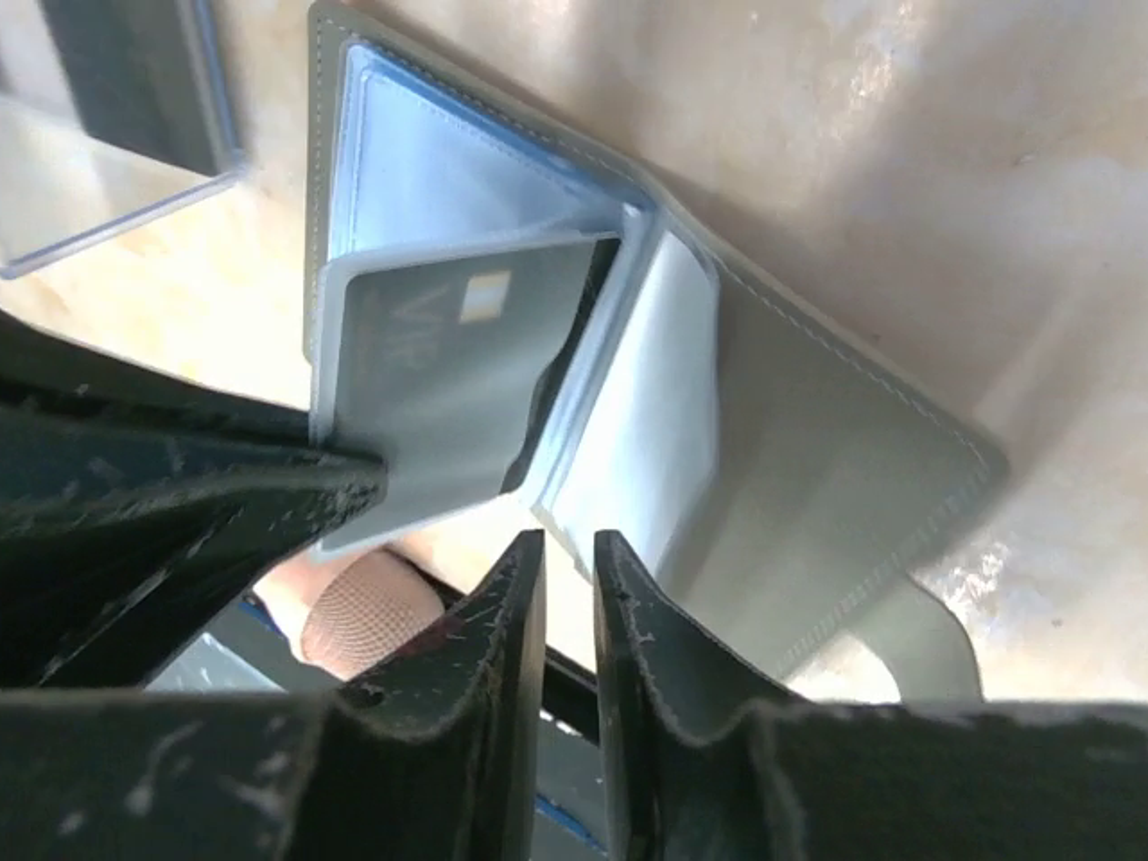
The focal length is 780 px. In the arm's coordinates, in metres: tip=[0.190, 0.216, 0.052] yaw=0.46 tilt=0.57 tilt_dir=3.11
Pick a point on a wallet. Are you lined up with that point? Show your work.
Wallet: at (565, 359)
Where the gripper would land: (661, 436)
Offset right in the picture ≈ -0.021 m
Offset up in the picture ≈ 0.018 m
Picture right, in the arm's axes = (cos(yaw), sin(yaw)) = (cos(0.46), sin(0.46)) = (0.896, 0.444)
Picture up, in the arm's axes = (-sin(yaw), cos(yaw)) = (-0.444, 0.896)
Move = offset right × picture right + offset up × picture up = -0.021 × (0.896, 0.444) + 0.018 × (-0.444, 0.896) = (-0.027, 0.007) m
New position = tip + move = (0.190, 0.216) + (-0.027, 0.007) = (0.163, 0.223) m
Length of the move = √((-0.027)² + 0.007²) = 0.028 m
Lined up (within 0.02 m)? 0.028 ≥ 0.02, so no
